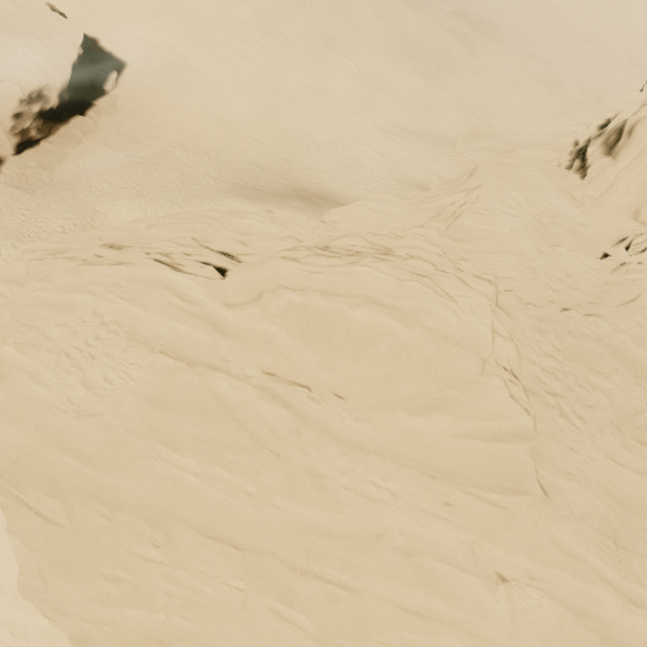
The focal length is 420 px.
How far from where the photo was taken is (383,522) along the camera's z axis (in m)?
11.5

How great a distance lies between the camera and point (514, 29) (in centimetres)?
6005

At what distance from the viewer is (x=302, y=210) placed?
91.8ft

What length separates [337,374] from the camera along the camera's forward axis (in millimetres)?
13171

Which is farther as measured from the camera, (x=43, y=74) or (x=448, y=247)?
(x=43, y=74)

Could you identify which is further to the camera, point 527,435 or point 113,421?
point 113,421

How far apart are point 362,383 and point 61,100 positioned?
30.7m

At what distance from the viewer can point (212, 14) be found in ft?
119

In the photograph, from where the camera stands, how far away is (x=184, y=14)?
35519 millimetres

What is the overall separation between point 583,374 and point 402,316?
275 inches

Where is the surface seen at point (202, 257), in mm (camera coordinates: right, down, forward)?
(-4723, -2614, 16605)

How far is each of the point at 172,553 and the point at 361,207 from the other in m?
17.3

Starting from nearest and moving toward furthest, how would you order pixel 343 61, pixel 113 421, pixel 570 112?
pixel 113 421
pixel 343 61
pixel 570 112

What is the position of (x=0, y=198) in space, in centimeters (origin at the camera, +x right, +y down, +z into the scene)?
(-2059, -800, 2751)

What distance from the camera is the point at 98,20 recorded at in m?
33.8

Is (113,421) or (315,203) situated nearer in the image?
(113,421)

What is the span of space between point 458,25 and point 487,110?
16.3 m

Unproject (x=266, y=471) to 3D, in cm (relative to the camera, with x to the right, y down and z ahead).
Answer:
(-173, 458, 1296)

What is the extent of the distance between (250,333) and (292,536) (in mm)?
6420

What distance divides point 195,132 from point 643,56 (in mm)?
80815

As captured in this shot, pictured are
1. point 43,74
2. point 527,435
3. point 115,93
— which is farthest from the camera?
point 115,93

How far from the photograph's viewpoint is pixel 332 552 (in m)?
12.2

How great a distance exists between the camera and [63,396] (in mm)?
13069
